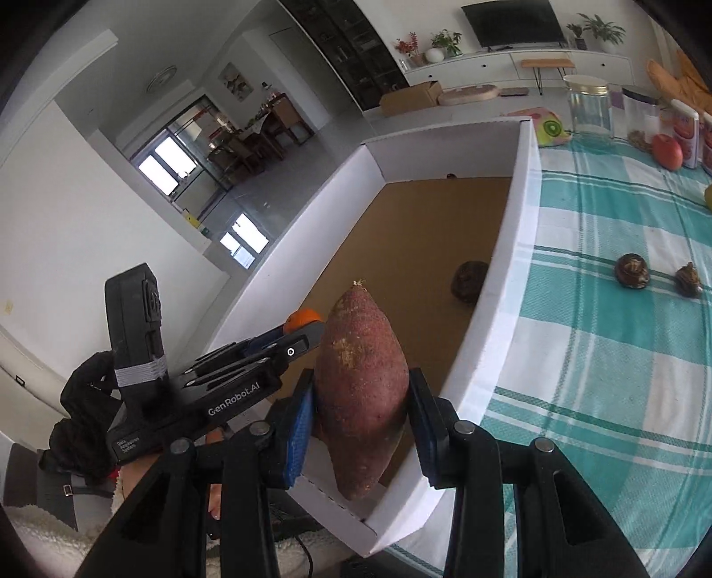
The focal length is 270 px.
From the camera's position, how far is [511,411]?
0.200 metres

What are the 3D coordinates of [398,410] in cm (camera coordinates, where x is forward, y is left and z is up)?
(9.7, -1.4, -3.9)

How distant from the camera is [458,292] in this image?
0.259 m

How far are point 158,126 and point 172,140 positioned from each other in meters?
0.424

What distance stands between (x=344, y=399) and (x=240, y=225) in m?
3.156

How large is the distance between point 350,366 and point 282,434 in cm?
3.4

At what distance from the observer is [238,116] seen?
147.61 inches

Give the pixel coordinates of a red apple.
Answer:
(667, 151)

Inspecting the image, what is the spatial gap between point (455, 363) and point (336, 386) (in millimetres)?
86

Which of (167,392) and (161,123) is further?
(161,123)

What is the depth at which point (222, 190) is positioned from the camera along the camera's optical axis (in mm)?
4120

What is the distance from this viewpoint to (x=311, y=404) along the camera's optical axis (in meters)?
0.102

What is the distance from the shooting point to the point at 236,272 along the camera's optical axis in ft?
7.114

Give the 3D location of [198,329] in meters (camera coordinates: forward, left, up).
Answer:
(1.992, 1.346, -0.197)

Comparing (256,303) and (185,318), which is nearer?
(256,303)

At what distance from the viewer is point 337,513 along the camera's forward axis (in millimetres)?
128

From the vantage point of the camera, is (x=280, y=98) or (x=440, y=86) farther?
(x=280, y=98)

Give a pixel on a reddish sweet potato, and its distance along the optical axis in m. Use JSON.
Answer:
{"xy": [362, 382], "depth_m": 0.094}

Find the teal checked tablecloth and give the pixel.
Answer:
(623, 355)

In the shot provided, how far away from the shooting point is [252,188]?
349.4cm
